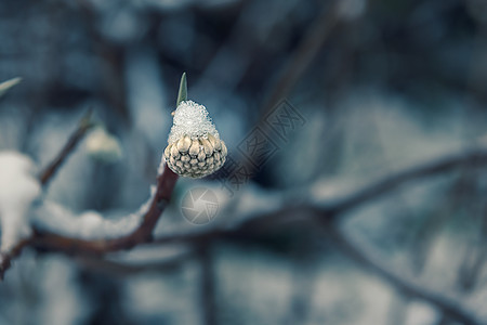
What's the camera's distance to the green leaf seen at (182, 90) in meters?
0.167 m

Depth estimate for the white snow cap seen at (192, 121), please. Give it in meters.
0.171 m

How far away does the surface at (209, 133) sit from the point where this was shot in meters?
0.174 m

Give an estimate of the distance between the surface at (209, 133) and the white snow cap seen at (192, 121). Give it in meters.
0.006 m

What's the camera's distance to the surface at (197, 170) in meters?
0.168 m

